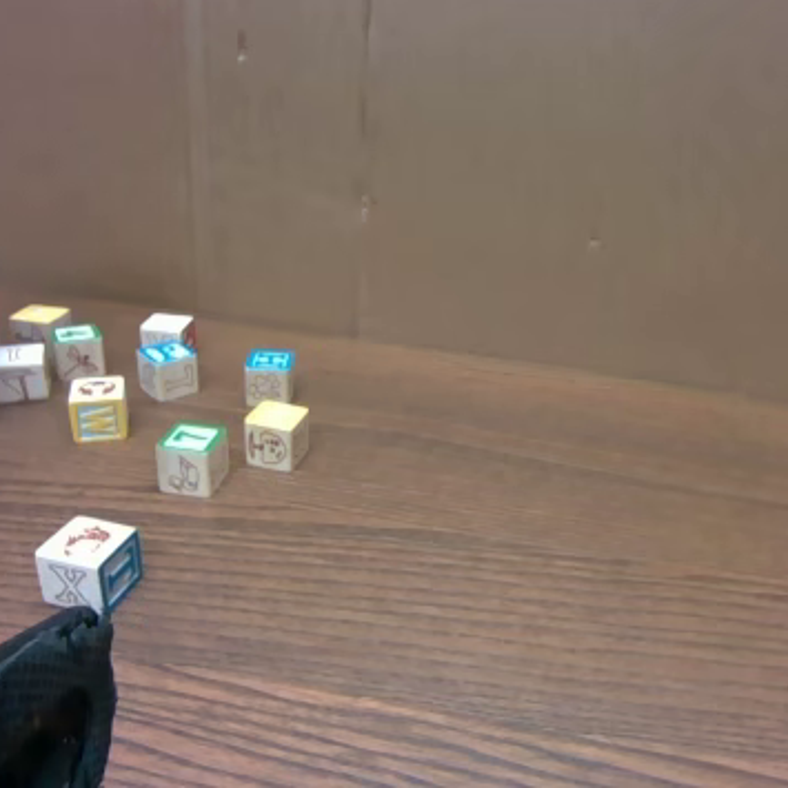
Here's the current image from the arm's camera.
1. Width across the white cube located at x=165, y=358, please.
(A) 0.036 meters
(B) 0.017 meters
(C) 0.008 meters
A
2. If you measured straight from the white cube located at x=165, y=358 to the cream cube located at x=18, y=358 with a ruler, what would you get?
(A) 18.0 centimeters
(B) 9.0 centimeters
B
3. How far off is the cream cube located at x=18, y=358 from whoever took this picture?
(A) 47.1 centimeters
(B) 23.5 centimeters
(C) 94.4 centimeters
A
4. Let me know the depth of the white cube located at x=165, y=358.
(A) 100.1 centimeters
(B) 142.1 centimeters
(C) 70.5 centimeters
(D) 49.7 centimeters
D
